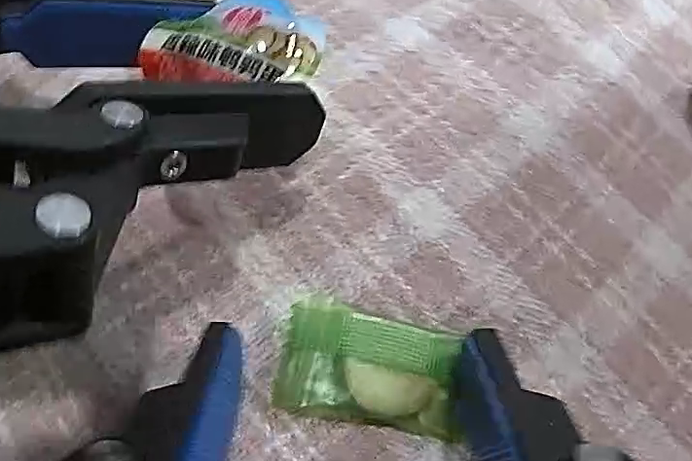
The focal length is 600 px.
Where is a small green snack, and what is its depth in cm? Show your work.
Position in the image: (354, 367)
Opposite edges: (364, 421), (382, 318)
Size in the image = √((382 − 364)² + (421 − 318)²) = 105 px
Actual size ≈ 2.3 cm
Depth = focal length × actual size ÷ size in the image = 600 × 2.3 ÷ 105 = 13.1 cm
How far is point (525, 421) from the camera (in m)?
0.086
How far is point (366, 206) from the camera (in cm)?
14.6
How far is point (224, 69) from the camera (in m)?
0.128
